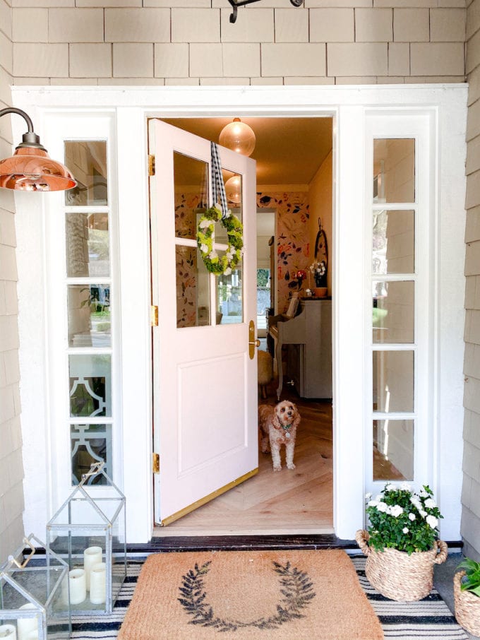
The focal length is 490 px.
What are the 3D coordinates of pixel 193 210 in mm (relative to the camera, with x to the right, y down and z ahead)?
(-268, -632, 2869)

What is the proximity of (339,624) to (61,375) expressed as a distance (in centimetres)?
171

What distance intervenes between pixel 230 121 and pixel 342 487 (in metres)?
3.66

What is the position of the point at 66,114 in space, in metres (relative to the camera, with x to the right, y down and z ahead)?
(-0.87, -1.03, 2.48)

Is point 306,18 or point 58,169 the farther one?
point 306,18

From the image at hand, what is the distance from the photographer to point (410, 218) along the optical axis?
258 cm

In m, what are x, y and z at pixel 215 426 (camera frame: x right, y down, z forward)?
(-0.15, 0.64, 2.98)

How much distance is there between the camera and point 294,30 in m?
2.42

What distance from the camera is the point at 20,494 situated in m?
2.44

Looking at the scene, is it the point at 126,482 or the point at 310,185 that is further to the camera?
the point at 310,185

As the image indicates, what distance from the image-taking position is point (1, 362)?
7.49 feet

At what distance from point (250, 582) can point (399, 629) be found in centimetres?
63

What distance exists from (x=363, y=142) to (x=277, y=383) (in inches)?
176

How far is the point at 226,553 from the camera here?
7.98 feet

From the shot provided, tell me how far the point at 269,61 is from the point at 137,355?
5.21ft

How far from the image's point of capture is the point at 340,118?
2.46m

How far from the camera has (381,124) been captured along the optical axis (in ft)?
8.39

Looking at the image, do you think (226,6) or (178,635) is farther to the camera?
(226,6)

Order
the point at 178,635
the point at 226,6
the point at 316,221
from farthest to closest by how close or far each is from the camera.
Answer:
the point at 316,221 → the point at 226,6 → the point at 178,635

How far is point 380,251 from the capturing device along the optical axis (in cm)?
258

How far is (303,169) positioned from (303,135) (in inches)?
55.8

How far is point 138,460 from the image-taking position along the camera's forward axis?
249 centimetres

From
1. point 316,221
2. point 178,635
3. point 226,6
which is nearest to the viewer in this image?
point 178,635
